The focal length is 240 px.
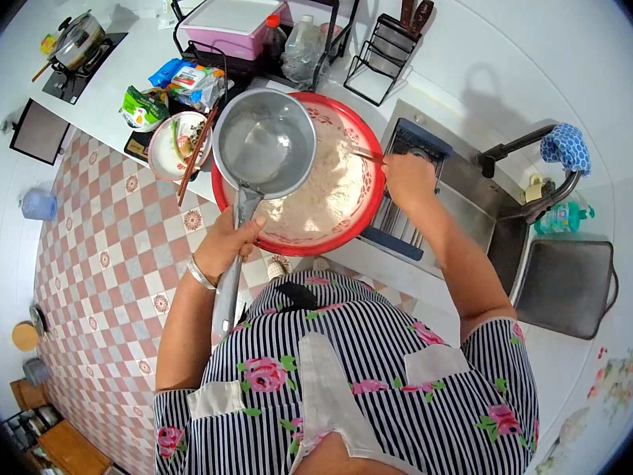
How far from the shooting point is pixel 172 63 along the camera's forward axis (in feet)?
1.47

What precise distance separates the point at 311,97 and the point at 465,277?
0.48m

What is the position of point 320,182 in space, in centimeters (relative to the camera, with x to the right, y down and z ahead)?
(1.0, -12.8, 56.1)

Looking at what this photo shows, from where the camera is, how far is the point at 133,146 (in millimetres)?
493

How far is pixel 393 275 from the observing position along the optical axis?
1.971 ft

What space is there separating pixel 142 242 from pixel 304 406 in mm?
1623

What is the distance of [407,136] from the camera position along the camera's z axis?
671 mm

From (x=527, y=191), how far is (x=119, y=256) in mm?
2306

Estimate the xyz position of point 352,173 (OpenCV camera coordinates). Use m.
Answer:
(0.085, -0.150, 0.555)

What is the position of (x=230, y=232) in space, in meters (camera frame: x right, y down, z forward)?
(-0.115, -0.006, 0.310)

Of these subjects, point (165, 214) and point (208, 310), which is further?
point (165, 214)

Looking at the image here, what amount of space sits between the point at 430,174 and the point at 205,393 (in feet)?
1.41

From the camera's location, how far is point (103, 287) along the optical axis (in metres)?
1.29

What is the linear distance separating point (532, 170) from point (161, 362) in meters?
1.20

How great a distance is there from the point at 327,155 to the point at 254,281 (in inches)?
37.49

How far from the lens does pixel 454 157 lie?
0.65 metres

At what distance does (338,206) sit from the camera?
1.770 feet

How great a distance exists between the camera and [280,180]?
1.531 feet

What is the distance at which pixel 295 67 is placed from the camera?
1.627ft
